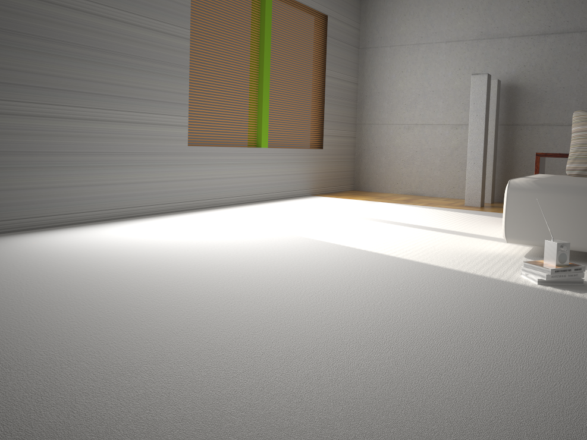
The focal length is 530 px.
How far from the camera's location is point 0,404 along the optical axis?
4.75 ft

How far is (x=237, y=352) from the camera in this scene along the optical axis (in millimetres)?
1837

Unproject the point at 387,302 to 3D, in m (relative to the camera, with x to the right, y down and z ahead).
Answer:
(0.43, 0.38, 2.46)

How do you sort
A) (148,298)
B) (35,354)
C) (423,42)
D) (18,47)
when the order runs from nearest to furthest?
(35,354)
(148,298)
(18,47)
(423,42)

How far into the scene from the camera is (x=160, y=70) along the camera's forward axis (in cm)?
489

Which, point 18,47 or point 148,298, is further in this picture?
point 18,47

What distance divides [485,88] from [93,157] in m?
4.71

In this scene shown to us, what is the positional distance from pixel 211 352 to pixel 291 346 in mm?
283

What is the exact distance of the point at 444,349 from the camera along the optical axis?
192 cm

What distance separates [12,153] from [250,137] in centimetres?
295

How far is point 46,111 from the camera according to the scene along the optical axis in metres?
4.00

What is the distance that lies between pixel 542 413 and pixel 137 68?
4.25m

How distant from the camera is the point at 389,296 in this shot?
8.42 feet

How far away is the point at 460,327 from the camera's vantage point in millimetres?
2152

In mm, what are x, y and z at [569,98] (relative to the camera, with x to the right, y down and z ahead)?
(3644, -1603, 6804)

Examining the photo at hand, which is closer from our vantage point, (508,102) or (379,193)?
(508,102)

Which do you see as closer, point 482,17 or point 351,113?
point 482,17

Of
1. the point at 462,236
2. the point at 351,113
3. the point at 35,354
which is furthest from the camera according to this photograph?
the point at 351,113

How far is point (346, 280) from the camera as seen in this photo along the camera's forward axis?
2827 millimetres

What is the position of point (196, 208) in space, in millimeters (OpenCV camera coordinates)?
(-1016, -124, 5531)

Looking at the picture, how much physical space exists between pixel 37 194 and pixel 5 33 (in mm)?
1192

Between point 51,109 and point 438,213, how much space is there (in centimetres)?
402

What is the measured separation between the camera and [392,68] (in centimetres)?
806
